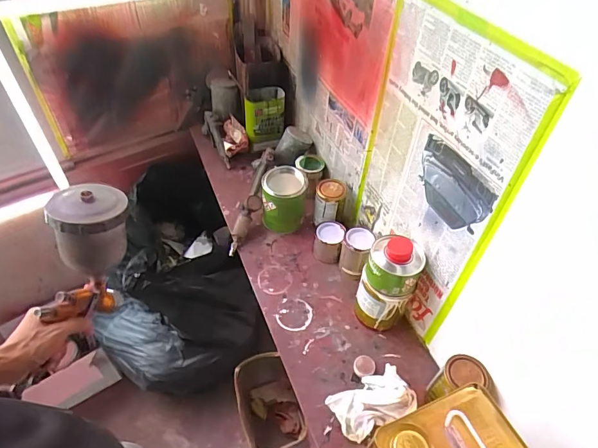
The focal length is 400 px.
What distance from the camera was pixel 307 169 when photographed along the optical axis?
1032 millimetres

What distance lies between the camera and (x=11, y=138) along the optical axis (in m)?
1.058

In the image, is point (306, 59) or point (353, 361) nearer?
point (353, 361)

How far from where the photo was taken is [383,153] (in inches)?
30.99

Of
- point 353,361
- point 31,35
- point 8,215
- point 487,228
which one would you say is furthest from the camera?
point 8,215

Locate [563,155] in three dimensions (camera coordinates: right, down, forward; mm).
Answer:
(446, -116, 678)

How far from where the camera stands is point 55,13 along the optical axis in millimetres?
947

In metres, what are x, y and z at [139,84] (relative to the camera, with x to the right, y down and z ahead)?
(-0.470, -0.413, 1.189)

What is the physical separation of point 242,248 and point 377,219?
1.060ft

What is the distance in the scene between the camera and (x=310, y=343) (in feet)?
2.686

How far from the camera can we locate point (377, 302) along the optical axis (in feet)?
2.510

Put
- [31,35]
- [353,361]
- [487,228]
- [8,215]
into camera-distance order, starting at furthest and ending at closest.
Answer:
1. [8,215]
2. [31,35]
3. [353,361]
4. [487,228]

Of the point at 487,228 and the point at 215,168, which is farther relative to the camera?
the point at 215,168

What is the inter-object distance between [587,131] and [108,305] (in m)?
0.828

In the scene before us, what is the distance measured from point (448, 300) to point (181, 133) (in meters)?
0.943

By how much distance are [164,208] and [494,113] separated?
107.9cm

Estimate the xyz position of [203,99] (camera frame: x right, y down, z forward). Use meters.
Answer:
(-0.295, -0.384, 1.243)

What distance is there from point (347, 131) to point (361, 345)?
462 mm

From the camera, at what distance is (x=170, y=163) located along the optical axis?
49.11 inches

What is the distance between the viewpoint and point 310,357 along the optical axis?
802 mm

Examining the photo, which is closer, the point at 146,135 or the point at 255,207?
the point at 255,207

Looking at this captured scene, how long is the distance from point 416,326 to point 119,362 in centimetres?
97.4

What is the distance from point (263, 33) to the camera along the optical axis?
1.148m
